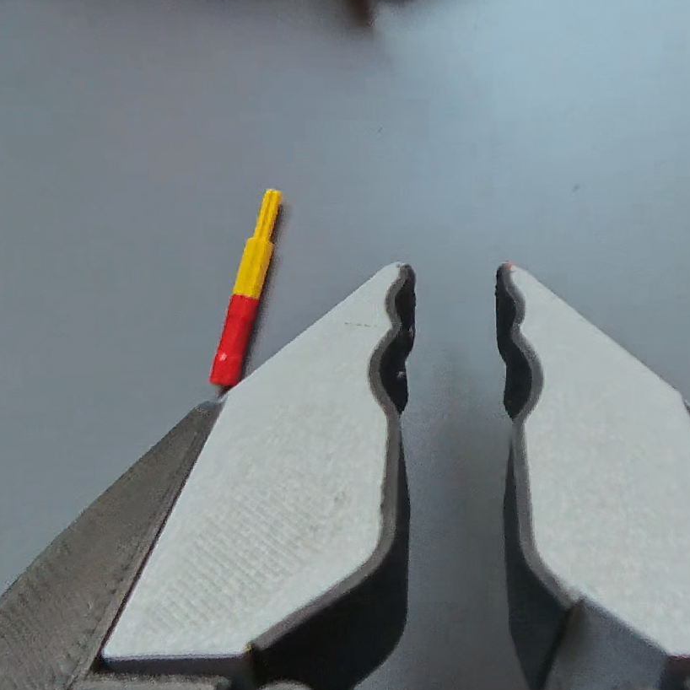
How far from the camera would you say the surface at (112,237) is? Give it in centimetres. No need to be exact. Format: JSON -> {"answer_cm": 22}
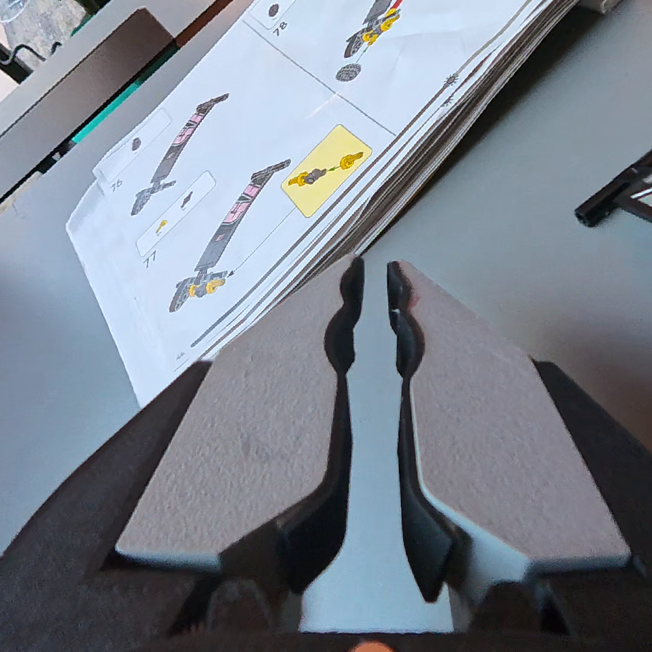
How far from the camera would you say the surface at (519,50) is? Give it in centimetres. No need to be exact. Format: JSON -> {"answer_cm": 19}
